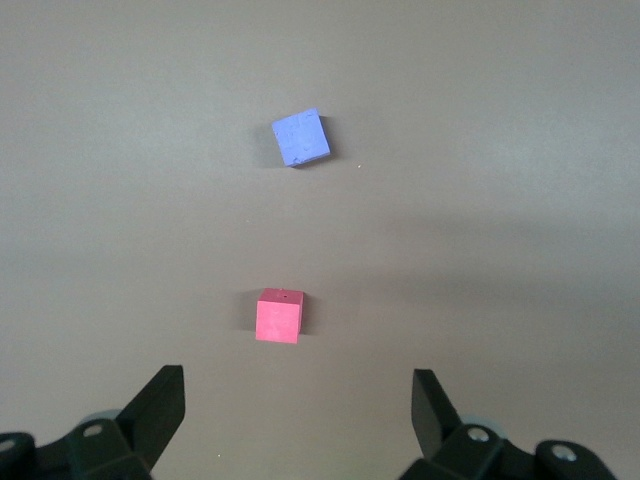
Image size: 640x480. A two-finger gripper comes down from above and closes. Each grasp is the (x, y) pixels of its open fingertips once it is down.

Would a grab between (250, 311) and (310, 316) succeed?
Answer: Yes

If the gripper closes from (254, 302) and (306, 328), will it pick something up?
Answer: Yes

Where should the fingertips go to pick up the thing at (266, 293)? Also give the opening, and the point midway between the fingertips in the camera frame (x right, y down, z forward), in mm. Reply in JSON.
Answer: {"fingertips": [[253, 311], [307, 316]], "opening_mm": 80, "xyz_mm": [-63, 103, 572]}

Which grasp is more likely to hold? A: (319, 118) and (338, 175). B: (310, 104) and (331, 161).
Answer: B

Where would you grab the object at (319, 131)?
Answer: [[274, 149], [330, 130]]

